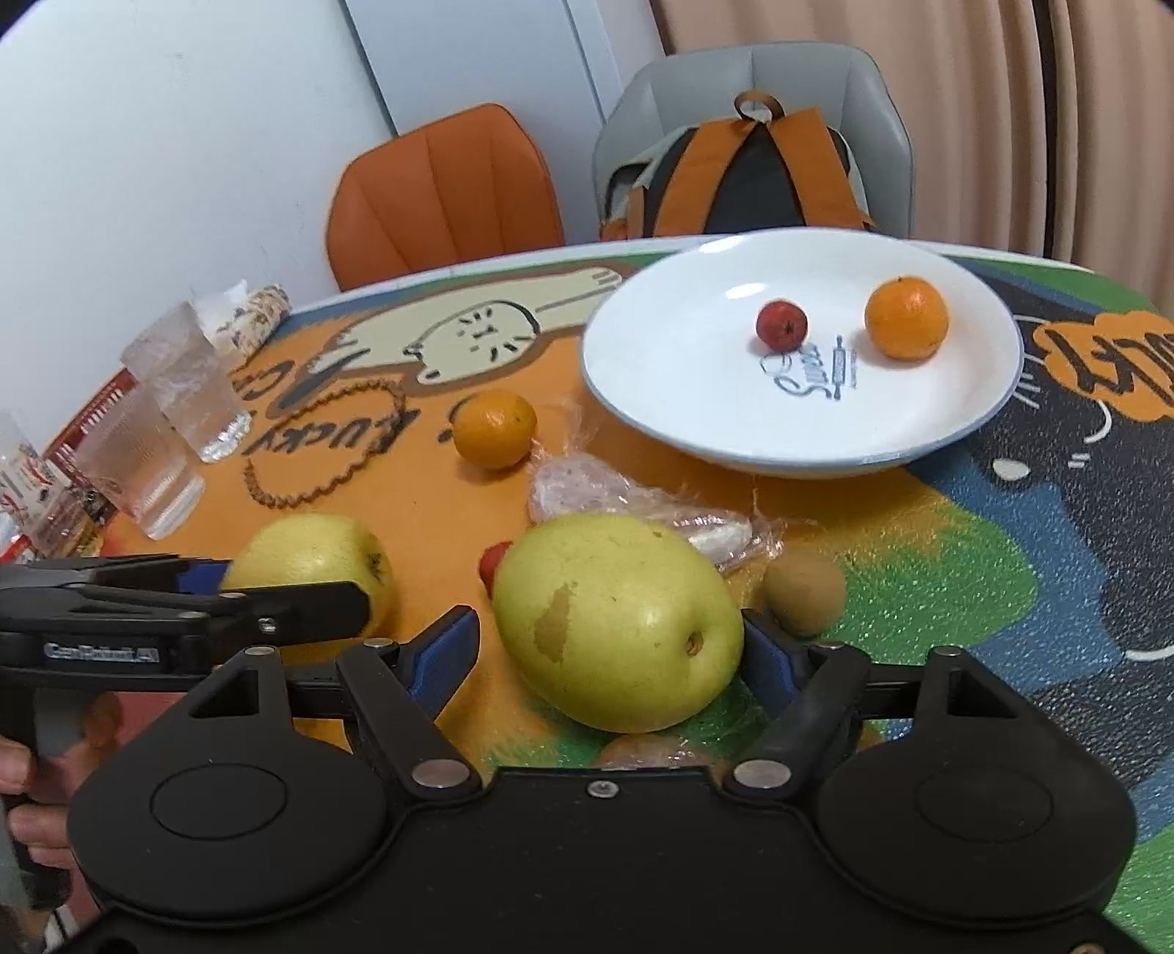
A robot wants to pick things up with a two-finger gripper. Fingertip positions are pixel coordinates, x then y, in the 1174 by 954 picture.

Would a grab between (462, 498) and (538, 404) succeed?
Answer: Yes

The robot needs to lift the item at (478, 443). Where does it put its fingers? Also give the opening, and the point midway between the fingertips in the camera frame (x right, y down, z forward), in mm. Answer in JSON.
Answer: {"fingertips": [[447, 477], [560, 420]], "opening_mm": 63, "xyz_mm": [-49, -17, 267]}

